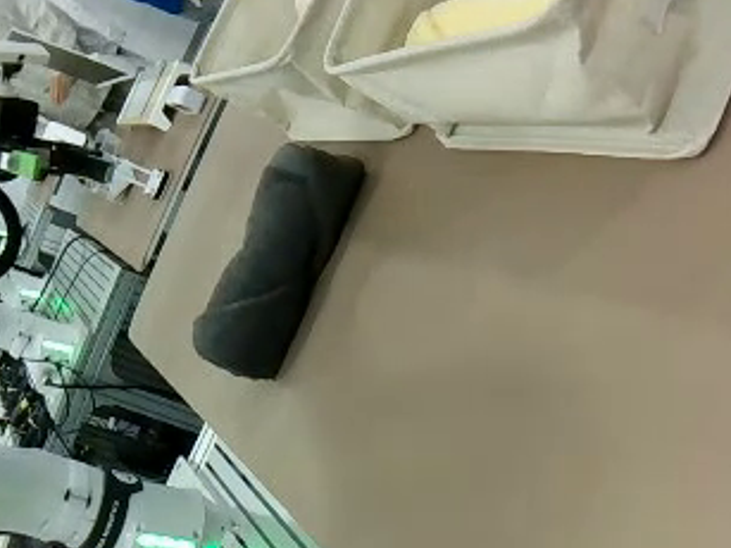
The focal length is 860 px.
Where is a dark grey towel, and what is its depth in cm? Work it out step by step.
Position in the image: (310, 189)
Edge pixels: (226, 370), (324, 153)
Span in pixels = sqrt((324 - 226)^2 + (370 - 153)^2) = 238 px
Actual span ≈ 20.7 cm
Distance = focal length * actual span / span in pixels = 860 * 20.7 / 238 = 74.8 cm
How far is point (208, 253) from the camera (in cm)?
105.1
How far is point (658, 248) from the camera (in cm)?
42.9
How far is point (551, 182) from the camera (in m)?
0.53
